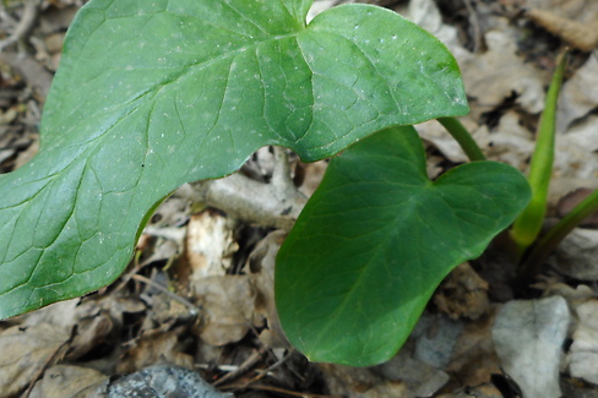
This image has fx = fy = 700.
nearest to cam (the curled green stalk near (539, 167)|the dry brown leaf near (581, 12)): The curled green stalk.
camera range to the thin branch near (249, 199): 29 cm.
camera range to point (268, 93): 22 cm.
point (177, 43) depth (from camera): 23 cm.
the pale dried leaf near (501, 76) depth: 34 cm.
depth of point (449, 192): 24 cm.
